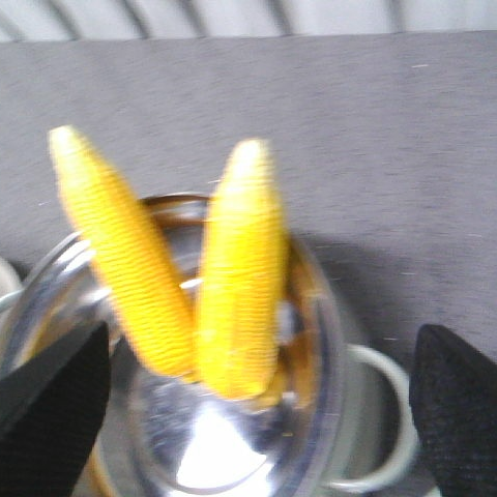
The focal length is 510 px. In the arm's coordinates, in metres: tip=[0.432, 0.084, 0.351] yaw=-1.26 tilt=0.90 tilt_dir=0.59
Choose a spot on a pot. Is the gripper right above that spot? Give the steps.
Pot: at (173, 439)
Going straight down, the gripper lands at: (388, 462)
Offset right in the picture ≈ -0.157 m
Offset up in the picture ≈ 0.017 m
Picture right, in the arm's axes = (cos(yaw), sin(yaw)) = (cos(-1.26), sin(-1.26)) = (0.306, -0.952)
Picture up, in the arm's axes = (-sin(yaw), cos(yaw)) = (0.952, 0.306)
Move = offset right × picture right + offset up × picture up = -0.157 × (0.306, -0.952) + 0.017 × (0.952, 0.306) = (-0.032, 0.155) m
Target = tip + move = (0.432, 0.084) + (-0.032, 0.155) = (0.400, 0.239) m
Distance to move = √((-0.032)² + 0.155²) = 0.158 m
Lined up (within 0.02 m)? 0.158 ≥ 0.02, so no
